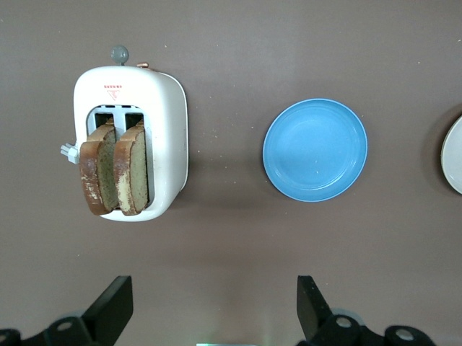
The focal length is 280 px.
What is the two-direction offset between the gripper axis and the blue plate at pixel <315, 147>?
right 17.0 centimetres, up 8.4 centimetres
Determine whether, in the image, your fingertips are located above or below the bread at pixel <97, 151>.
below
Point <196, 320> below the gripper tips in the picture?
yes
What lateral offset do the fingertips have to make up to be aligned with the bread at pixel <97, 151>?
left 15.1 centimetres
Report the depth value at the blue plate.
around 54.7 centimetres
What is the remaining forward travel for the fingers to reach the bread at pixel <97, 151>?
around 17.3 centimetres
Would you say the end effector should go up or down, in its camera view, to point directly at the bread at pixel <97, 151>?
up
